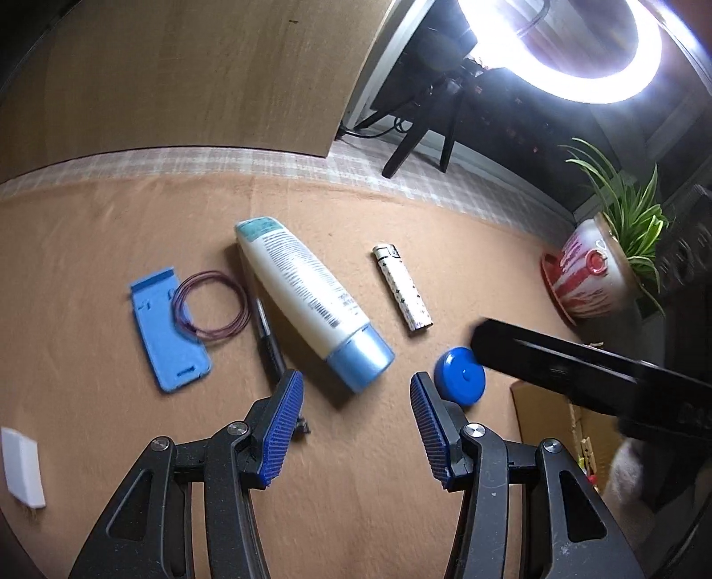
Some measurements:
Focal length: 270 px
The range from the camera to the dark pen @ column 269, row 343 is 162 mm.
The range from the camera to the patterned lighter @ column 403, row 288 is 223 mm.
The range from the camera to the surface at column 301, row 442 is 148 mm.
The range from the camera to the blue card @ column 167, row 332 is 139 mm.
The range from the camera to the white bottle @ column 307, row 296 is 163 mm.
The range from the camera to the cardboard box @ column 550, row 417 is 186 mm.
